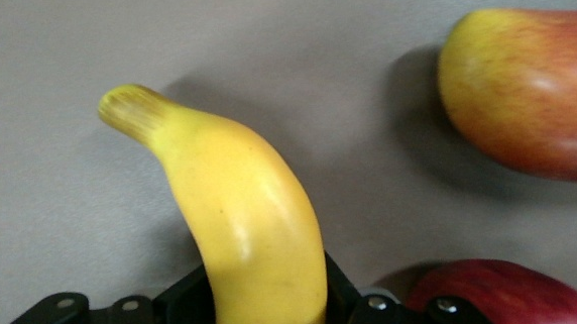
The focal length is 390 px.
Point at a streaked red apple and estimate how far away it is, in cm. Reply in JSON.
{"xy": [527, 77], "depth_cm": 12.7}
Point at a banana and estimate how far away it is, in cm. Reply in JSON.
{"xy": [244, 204], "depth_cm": 11.4}
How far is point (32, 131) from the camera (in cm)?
16.9
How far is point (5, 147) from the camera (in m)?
0.169
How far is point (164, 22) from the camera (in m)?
0.171
